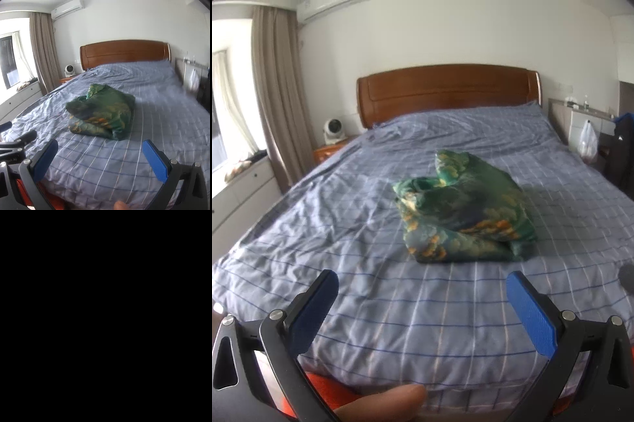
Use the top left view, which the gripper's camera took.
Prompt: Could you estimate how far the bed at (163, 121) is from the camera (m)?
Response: 0.447 m

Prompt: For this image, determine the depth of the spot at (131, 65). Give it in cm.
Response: 156.0 cm

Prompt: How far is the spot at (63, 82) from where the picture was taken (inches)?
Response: 80.4 in

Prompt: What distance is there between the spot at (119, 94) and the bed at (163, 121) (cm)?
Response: 26.8 cm

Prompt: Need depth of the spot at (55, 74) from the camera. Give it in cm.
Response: 216.1 cm

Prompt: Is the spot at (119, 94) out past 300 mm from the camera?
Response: Yes

